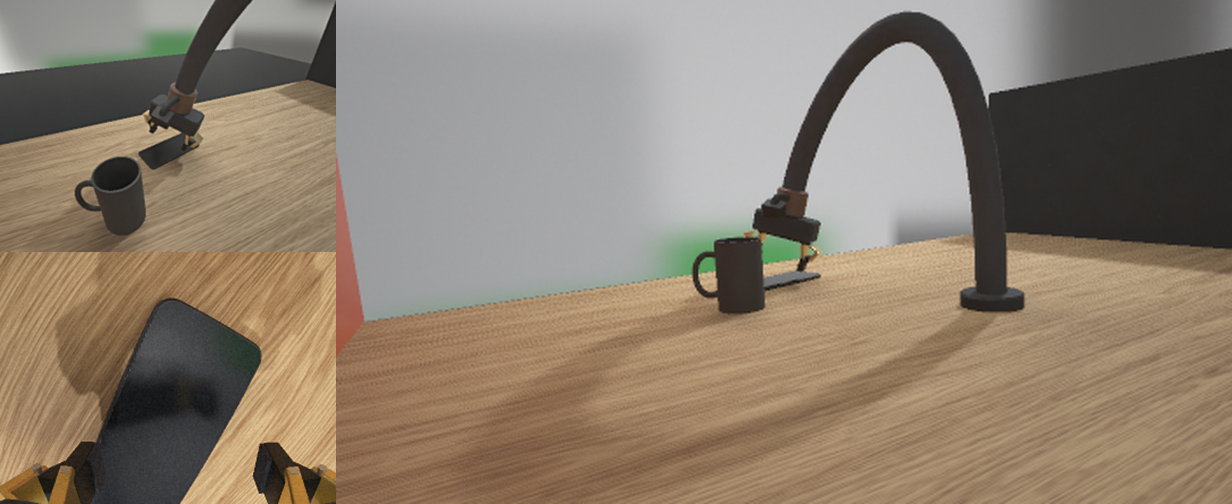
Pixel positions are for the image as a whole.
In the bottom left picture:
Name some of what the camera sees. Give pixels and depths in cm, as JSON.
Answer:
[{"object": "phone", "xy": [170, 409], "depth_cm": 13.9}]

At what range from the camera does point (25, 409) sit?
12.8 cm

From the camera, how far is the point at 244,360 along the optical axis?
14.1 centimetres

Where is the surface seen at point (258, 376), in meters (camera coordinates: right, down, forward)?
(0.061, -0.002, 0.155)

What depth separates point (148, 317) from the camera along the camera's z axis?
0.429ft

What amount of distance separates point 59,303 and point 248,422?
0.145m

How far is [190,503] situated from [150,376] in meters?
0.114

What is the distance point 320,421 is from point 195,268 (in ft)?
0.548

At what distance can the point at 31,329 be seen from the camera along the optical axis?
118mm

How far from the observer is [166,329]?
126mm

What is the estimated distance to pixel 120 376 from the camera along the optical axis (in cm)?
13.6

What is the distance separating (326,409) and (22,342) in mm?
237

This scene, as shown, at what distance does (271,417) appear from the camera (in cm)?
16.7

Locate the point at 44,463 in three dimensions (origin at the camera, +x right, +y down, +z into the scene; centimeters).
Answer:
(-8.4, 5.6, 14.0)

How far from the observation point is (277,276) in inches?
5.47
